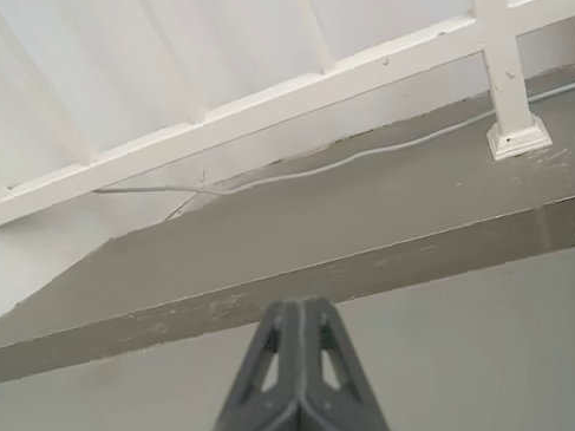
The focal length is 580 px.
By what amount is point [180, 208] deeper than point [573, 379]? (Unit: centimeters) 55.4
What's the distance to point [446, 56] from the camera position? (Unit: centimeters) 72.2
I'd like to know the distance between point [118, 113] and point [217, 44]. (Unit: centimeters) 23.1
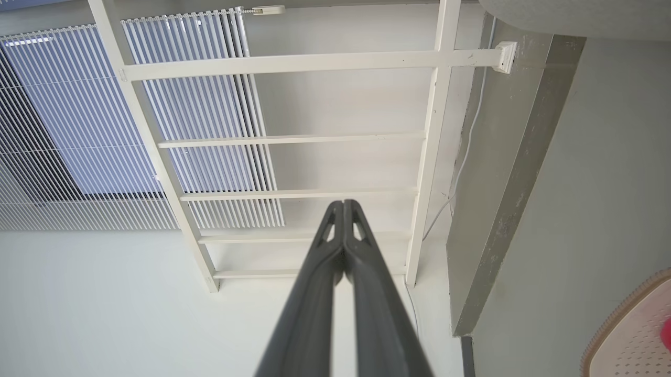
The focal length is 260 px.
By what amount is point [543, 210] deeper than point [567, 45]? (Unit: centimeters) 13.8
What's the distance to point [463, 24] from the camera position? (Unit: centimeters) 79.2
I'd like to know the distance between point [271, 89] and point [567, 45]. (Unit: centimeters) 82.7
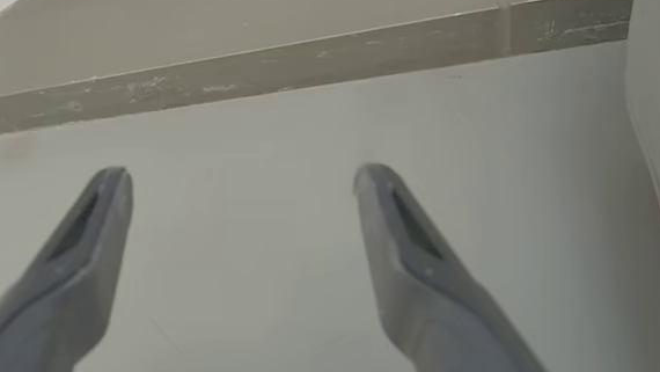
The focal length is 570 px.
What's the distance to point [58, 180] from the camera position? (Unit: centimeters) 71.0
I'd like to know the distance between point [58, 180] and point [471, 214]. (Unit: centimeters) 51.2
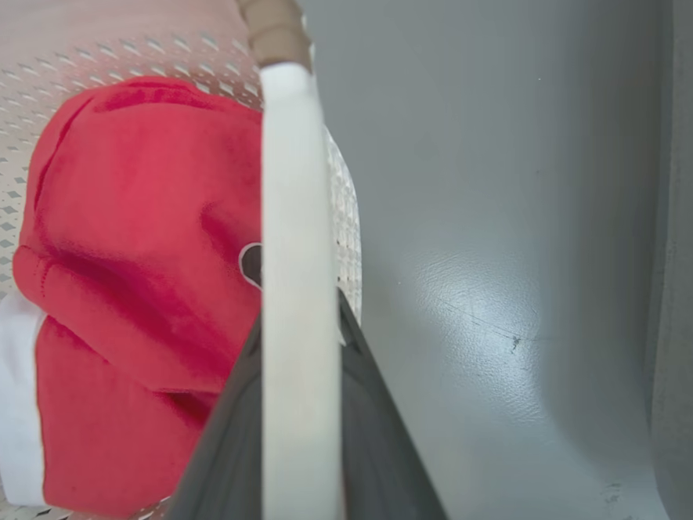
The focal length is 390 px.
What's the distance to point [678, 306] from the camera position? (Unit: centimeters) 25.4
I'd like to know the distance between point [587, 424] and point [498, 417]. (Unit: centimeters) 7.1
